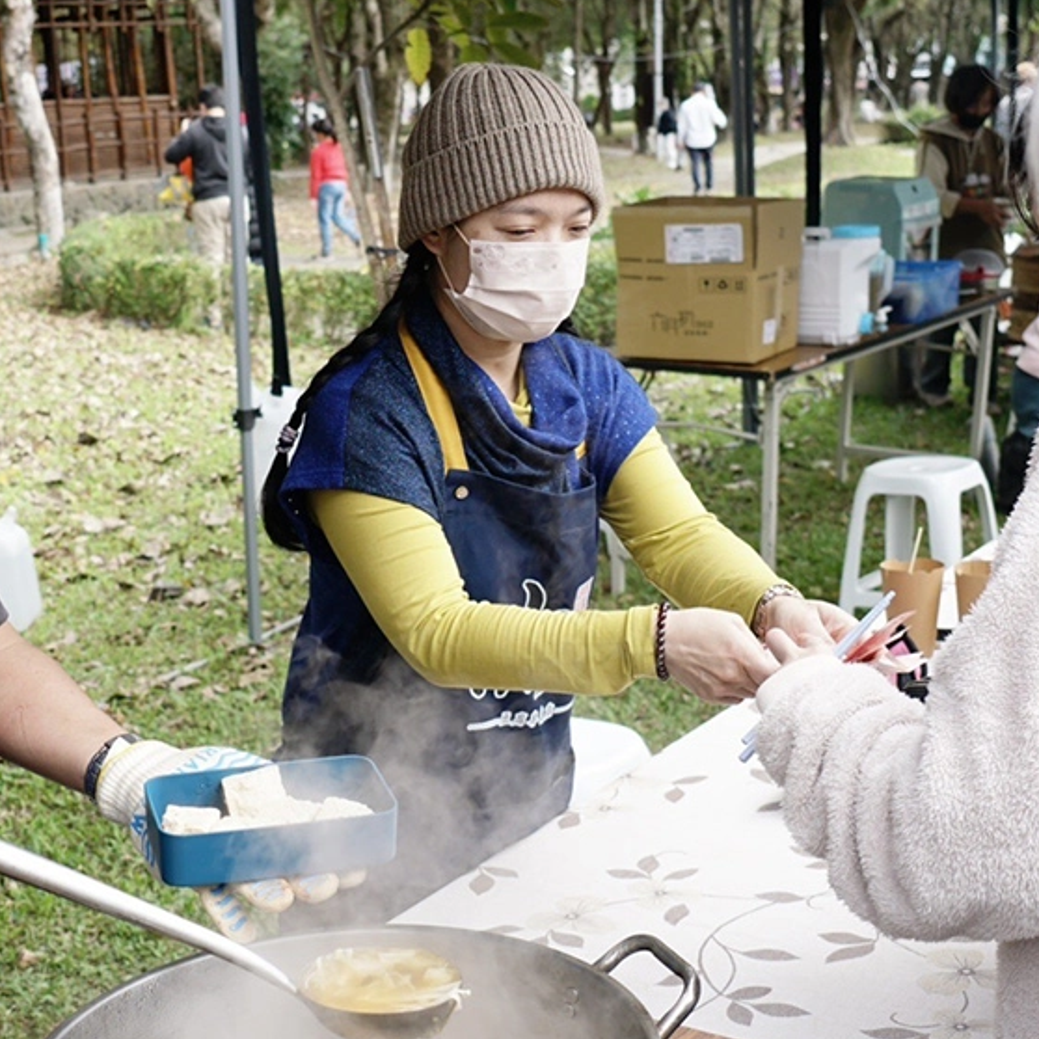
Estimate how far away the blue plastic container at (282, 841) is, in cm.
178.9
